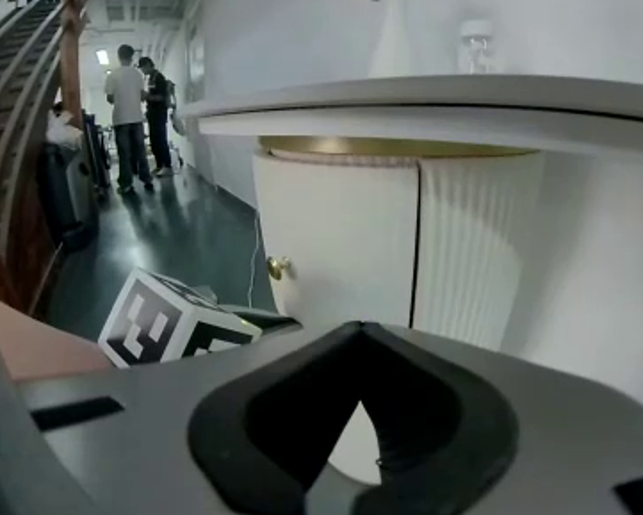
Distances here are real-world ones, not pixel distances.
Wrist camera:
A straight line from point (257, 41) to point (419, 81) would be 170 centimetres long.
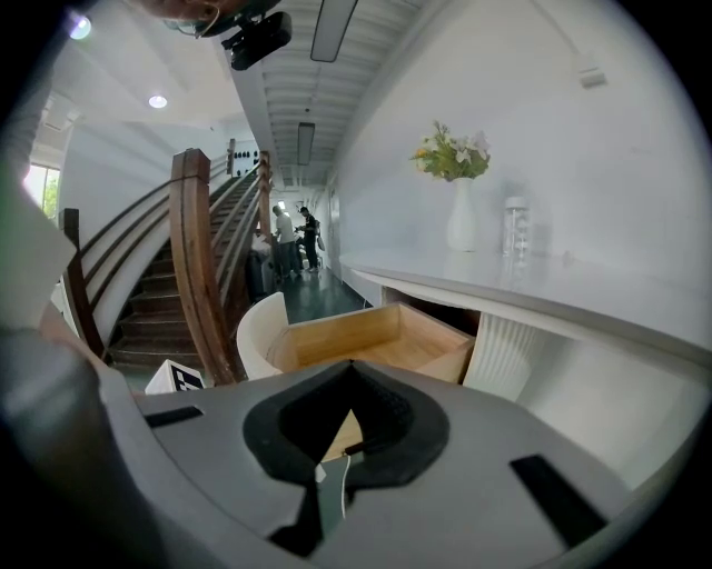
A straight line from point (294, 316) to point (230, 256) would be 91 centimetres long.
